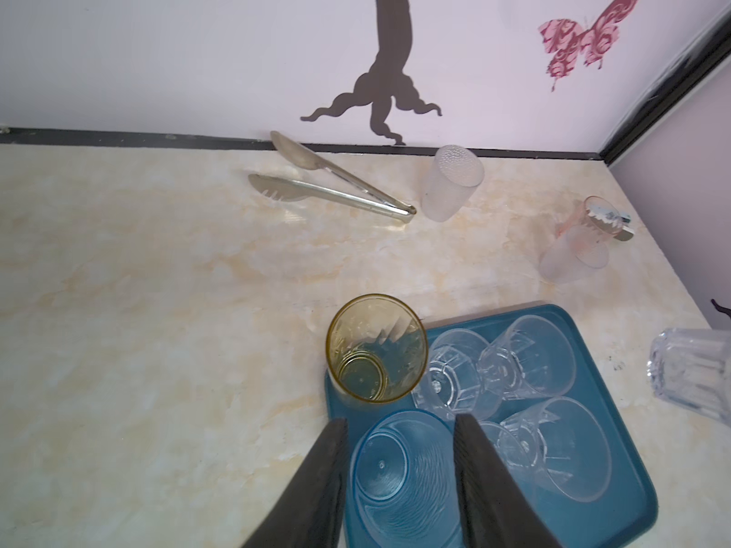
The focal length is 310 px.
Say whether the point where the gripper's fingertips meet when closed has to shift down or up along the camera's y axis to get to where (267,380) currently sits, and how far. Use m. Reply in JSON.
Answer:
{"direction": "down", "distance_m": 0.062}

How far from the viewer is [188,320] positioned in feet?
1.22

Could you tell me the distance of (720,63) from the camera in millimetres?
501

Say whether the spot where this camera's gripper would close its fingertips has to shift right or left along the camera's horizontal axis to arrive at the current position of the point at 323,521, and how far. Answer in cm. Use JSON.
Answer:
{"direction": "left", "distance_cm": 2.0}

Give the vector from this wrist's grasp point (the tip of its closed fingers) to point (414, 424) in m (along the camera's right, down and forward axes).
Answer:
(0.027, 0.058, 0.133)

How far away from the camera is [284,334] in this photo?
1.243 ft

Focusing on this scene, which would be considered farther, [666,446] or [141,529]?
[666,446]

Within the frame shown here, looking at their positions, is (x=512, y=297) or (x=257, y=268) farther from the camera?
(x=512, y=297)

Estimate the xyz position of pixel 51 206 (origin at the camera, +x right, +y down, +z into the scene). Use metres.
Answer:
(-0.367, -0.076, 0.403)

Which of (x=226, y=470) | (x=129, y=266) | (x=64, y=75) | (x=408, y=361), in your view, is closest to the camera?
(x=408, y=361)

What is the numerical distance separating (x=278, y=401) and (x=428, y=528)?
0.627 feet

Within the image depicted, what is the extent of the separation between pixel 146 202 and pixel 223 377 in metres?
0.24

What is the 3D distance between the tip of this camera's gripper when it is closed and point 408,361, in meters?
0.19

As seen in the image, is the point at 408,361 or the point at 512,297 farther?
the point at 512,297

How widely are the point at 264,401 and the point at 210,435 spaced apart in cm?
5.4

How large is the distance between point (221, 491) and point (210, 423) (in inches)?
2.30

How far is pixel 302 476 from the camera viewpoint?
0.07m

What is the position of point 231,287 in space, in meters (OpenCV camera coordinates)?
(-0.160, 0.014, 0.394)

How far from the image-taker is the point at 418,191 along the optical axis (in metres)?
0.51

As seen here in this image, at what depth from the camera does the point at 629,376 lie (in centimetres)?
42.5

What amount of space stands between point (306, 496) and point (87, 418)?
1.183ft

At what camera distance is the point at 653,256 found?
1.778 ft

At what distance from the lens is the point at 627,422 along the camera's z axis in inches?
15.58

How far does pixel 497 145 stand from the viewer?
0.62 m

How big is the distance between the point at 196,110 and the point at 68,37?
0.435 feet

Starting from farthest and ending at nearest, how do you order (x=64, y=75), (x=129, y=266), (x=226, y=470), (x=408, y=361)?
1. (x=64, y=75)
2. (x=129, y=266)
3. (x=226, y=470)
4. (x=408, y=361)

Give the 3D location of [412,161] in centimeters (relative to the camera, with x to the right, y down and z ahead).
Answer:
(8.7, -19.1, 54.1)
